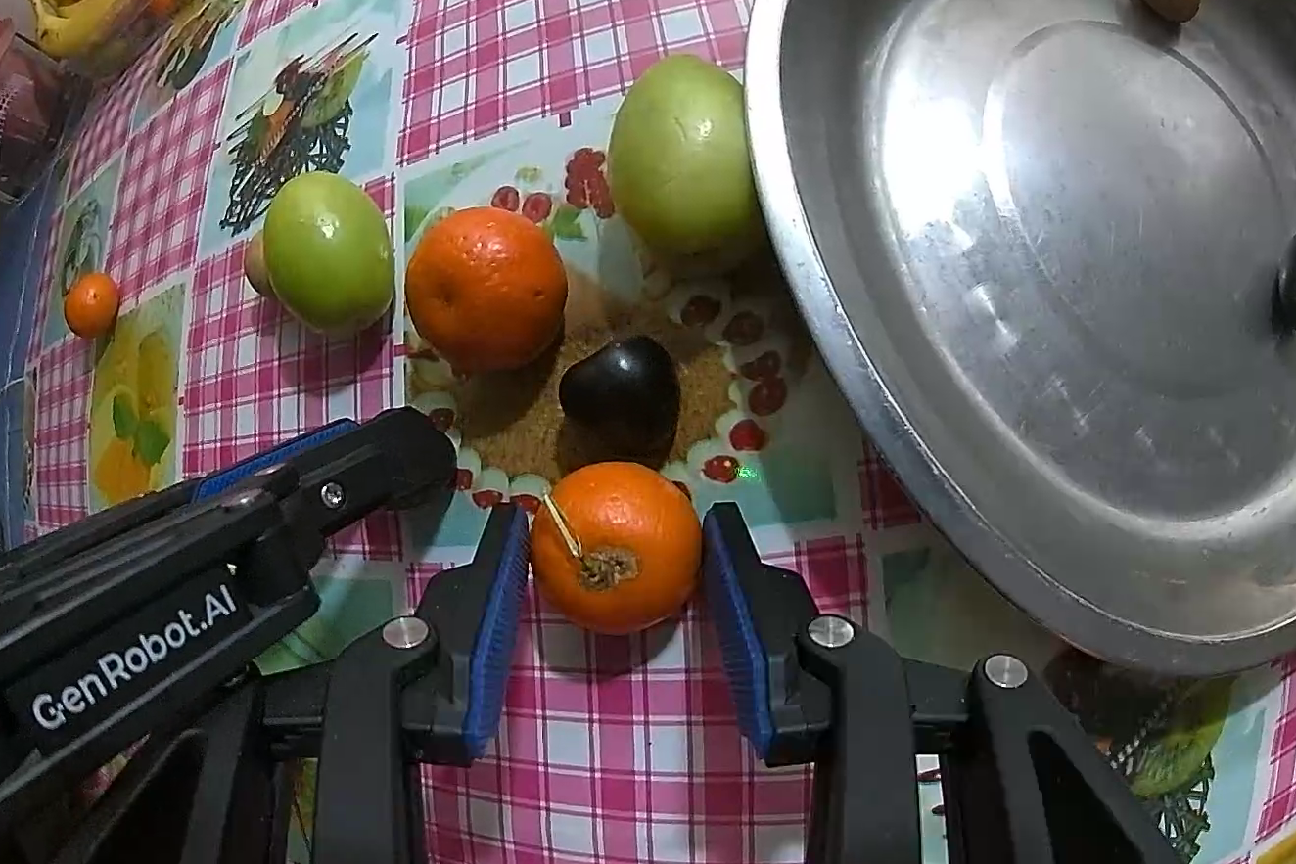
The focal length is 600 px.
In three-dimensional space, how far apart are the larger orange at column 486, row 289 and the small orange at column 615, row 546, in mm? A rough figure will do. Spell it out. Sixty-one millimetres
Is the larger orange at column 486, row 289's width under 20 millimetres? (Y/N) N
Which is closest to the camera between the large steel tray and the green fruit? The large steel tray
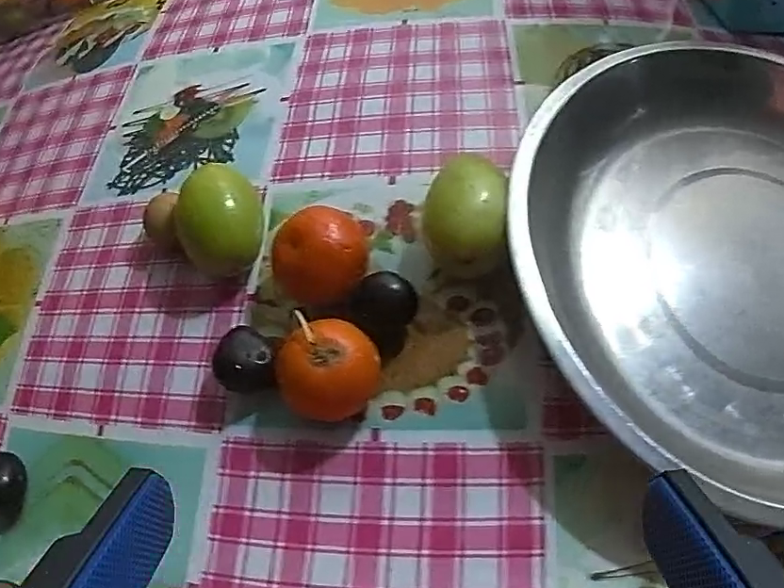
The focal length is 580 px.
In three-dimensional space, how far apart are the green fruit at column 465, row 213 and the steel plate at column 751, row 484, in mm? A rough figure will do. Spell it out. One hundred forty-five millimetres
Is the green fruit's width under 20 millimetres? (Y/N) N
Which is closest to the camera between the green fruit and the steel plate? The steel plate
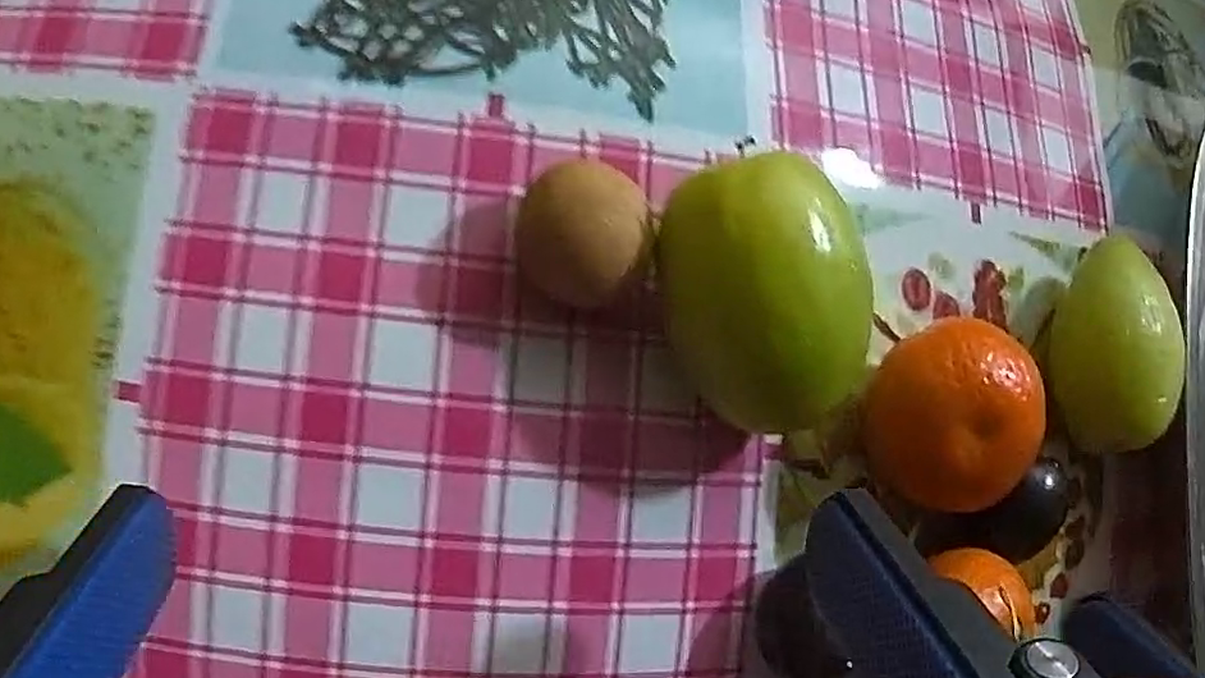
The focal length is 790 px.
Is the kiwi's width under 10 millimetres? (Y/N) N
